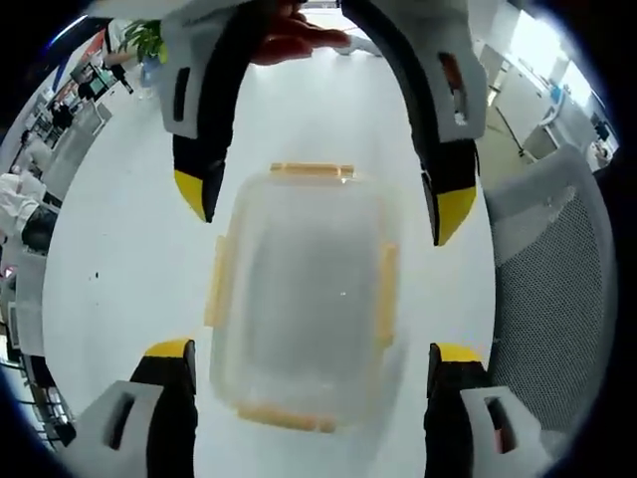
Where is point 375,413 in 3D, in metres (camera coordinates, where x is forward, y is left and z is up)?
(0.149, -0.058, -0.160)

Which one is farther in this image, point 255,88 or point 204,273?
point 255,88

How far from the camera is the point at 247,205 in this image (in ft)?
0.73

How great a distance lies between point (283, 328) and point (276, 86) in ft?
1.28

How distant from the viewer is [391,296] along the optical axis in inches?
7.25

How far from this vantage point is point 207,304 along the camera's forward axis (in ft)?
0.63

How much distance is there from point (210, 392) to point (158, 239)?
0.643ft

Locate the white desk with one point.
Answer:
(129,260)

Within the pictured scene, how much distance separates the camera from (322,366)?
168mm

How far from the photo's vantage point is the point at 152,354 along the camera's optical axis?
6.6cm

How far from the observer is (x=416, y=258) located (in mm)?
193

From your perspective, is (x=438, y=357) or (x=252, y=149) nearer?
(x=438, y=357)

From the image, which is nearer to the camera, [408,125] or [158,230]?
[158,230]

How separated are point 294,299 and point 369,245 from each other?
0.289 ft

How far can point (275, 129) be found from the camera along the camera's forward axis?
0.846 feet

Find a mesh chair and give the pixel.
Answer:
(557, 288)

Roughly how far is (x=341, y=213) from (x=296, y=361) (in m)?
0.15

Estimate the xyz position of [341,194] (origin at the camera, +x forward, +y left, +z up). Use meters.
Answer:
(0.219, -0.028, 0.055)

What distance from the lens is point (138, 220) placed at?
23.3 centimetres
